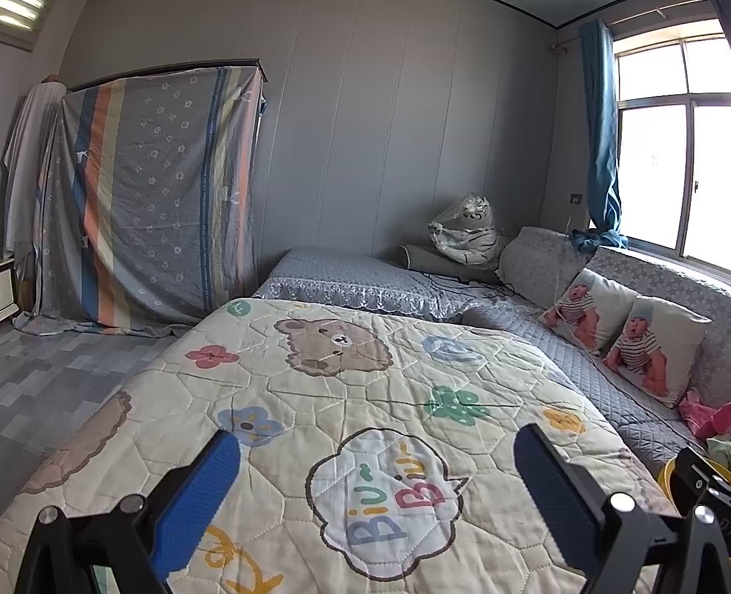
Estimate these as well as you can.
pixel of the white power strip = No white power strip in view
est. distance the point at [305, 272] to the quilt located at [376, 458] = 1.40m
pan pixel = No pan in view
